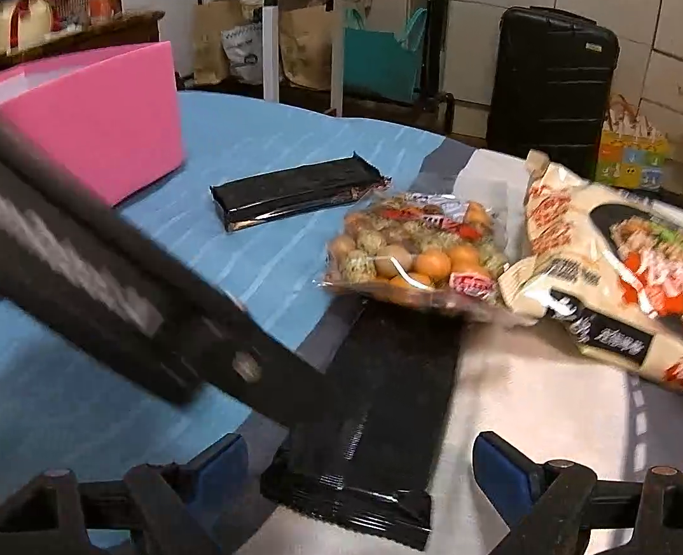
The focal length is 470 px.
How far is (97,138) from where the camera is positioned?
0.305m

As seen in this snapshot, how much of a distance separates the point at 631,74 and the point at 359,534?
1722 millimetres

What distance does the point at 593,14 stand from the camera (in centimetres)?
124.3

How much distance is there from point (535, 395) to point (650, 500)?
0.135 m

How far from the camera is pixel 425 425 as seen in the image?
0.586 ft

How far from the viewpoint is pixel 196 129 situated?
47.8cm

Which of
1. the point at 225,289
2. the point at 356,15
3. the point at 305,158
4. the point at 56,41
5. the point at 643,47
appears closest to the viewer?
the point at 225,289

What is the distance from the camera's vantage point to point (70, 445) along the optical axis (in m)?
0.172

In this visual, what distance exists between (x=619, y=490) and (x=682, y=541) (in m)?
0.028

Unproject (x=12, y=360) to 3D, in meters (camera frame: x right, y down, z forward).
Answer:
(-0.183, 0.040, 0.214)

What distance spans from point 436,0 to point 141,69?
148.6 centimetres

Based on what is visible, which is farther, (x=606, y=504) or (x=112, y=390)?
(x=112, y=390)

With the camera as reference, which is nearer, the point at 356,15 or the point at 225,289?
the point at 225,289

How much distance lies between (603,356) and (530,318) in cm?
4.6

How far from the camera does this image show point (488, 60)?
4.878ft

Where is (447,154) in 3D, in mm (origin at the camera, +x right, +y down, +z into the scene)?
(97, -116, 424)

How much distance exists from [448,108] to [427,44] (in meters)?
0.259

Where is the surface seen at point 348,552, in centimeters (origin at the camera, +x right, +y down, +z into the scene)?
(0.2, 9.2, 14.0)

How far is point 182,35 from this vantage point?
1.688m

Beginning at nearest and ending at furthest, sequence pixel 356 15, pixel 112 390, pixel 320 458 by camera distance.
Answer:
pixel 320 458, pixel 112 390, pixel 356 15

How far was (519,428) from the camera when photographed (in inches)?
7.13

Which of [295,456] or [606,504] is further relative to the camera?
[295,456]

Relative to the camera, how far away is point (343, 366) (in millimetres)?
209
